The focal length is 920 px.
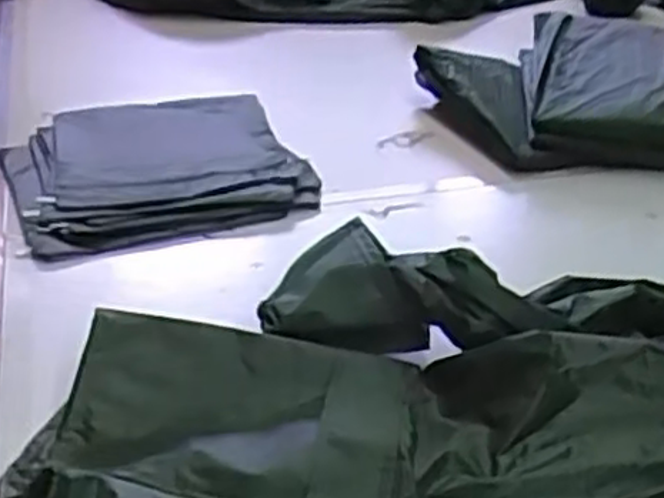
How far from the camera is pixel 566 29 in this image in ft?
4.19

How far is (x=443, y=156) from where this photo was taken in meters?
1.13

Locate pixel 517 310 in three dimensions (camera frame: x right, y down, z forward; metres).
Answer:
(0.146, 0.048, 0.721)

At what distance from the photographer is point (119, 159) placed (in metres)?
1.08

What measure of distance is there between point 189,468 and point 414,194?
1.586 feet

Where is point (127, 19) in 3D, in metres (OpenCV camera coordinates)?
(-0.354, -0.398, 1.602)

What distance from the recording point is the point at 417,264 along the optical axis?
721 mm

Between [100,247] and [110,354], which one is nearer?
[110,354]

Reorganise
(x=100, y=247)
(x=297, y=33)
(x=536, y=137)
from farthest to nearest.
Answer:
(x=297, y=33) → (x=536, y=137) → (x=100, y=247)

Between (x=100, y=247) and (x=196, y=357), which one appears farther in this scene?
(x=100, y=247)

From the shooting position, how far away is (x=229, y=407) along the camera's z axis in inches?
26.63

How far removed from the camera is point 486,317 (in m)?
0.69

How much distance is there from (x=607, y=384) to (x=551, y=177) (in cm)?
50.1

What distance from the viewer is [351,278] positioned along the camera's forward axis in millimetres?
724

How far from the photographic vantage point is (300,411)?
672mm

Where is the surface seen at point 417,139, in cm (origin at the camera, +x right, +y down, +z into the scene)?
(10.9, -13.9, 116.3)

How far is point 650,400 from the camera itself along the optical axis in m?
0.64

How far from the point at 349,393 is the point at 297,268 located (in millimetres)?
130

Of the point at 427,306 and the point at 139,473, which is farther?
the point at 427,306

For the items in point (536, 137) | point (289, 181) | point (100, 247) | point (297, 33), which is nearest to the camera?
point (100, 247)

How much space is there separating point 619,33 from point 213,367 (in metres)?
0.86

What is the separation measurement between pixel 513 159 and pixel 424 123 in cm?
20.0

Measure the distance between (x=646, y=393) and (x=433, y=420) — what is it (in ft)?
0.50
